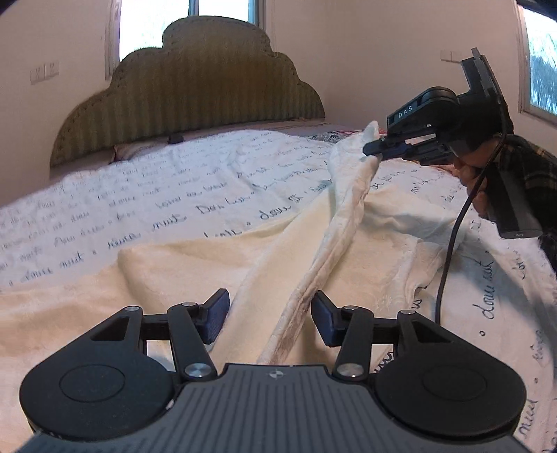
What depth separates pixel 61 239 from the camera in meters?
0.27

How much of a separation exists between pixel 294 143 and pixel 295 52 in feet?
5.46

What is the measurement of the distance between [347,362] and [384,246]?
0.19 metres

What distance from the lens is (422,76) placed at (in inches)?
60.24

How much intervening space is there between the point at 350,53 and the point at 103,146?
6.826ft

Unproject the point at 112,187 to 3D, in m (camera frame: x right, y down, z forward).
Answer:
(-0.327, -0.093, 0.446)

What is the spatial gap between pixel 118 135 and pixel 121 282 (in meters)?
1.36

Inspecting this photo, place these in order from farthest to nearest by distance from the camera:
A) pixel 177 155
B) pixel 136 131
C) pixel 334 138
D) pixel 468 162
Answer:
pixel 136 131 → pixel 334 138 → pixel 177 155 → pixel 468 162

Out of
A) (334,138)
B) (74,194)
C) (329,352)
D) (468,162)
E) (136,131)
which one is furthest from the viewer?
(136,131)

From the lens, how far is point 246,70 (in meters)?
1.57

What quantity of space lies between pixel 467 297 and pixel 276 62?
206.6 centimetres

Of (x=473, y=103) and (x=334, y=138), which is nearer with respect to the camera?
(x=473, y=103)

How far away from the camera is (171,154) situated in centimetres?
65.7

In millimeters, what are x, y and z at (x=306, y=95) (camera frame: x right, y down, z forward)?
(274, -1216, 2053)

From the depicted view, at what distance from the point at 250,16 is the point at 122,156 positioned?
1482mm

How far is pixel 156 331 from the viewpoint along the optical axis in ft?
0.31

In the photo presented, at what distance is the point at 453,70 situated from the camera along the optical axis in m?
1.33

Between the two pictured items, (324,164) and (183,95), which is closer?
(324,164)

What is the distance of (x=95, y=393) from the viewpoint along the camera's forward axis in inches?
1.84

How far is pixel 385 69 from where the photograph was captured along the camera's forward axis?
67.32 inches

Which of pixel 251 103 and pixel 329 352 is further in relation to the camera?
pixel 251 103

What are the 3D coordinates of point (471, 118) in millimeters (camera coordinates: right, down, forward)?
(175, -102, 164)

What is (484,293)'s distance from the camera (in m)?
0.18
